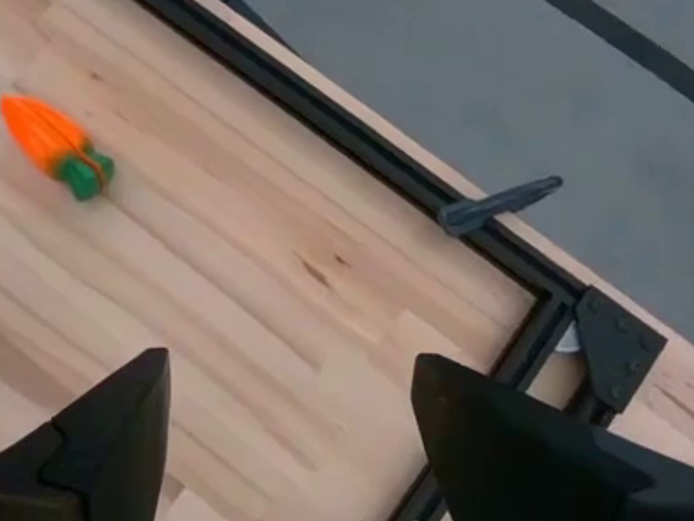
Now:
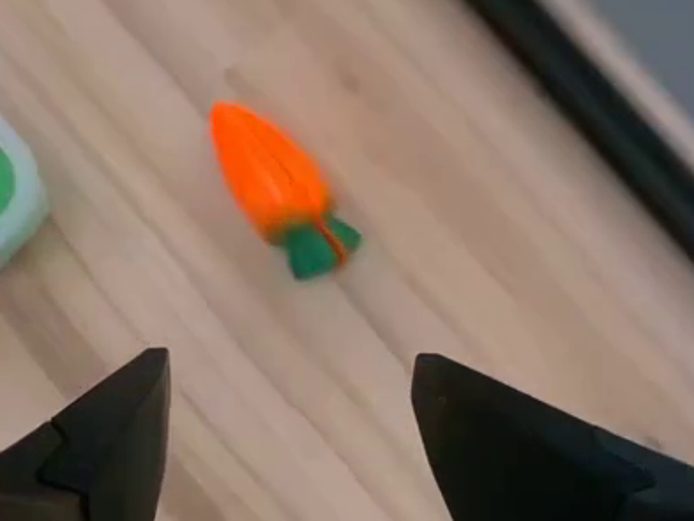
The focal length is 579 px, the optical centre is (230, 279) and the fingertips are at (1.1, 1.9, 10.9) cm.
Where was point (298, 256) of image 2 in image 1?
[76, 184]
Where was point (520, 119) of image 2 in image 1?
[217, 86]
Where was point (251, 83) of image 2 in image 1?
[30, 88]
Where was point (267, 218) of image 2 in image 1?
[47, 159]
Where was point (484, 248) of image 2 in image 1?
[205, 162]
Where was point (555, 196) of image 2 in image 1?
[247, 126]
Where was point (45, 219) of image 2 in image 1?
out of view
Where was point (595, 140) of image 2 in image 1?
[271, 94]
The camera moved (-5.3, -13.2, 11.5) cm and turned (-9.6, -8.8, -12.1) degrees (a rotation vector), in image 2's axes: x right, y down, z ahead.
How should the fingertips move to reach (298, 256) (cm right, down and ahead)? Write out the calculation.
Match in image 1: (76, 184)
Lens distortion: small
With the camera's turn undone = (76, 184) rotated by (9.6, 8.8, 12.1) degrees = (197, 63)
Shift in y = 63 - 256 = -193 px
Pixels from centre = 63 - 279 = -216 px
Depth = (focal length * move down - pixels from centre * move ahead) / shift = (579 * (-13.2) - (-216) * 11.5) / (-193) = (-7642.8 - (-2484)) / (-193) = -5158.8 / (-193) = 26.7 cm
Right of the camera = (x - centre x) * depth / focal length = (298 - 230) * 26.7 / 579 = 3.1 cm
Down from the camera = (y - centre y) * depth / focal length = (256 - 279) * 26.7 / 579 = -1.1 cm
Offset = (right, down, depth) - fingertips = (3.1, -1.1, 26.7) - (1.1, 1.9, 10.9) = (2.0, -3.0, 15.8) cm
Between the fingers? no
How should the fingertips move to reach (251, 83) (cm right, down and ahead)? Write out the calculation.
Match in image 1: (30, 88)
Lens distortion: small
With the camera's turn undone = (30, 88) rotated by (9.6, 8.8, 12.1) degrees = (169, -48)
Shift in y = -48 - 83 = -131 px
Pixels from centre = -48 - 279 = -327 px
Depth = (focal length * move down - pixels from centre * move ahead) / shift = (579 * (-13.2) - (-327) * 11.5) / (-131) = (-7642.8 - (-3760.5)) / (-131) = -3882.3 / (-131) = 29.6 cm
Right of the camera = (x - centre x) * depth / focal length = (251 - 230) * 29.6 / 579 = 1.1 cm
Down from the camera = (y - centre y) * depth / focal length = (83 - 279) * 29.6 / 579 = -10.0 cm
Offset = (right, down, depth) - fingertips = (1.1, -10.0, 29.6) - (1.1, 1.9, 10.9) = (0.0, -11.9, 18.7) cm
Between the fingers? no
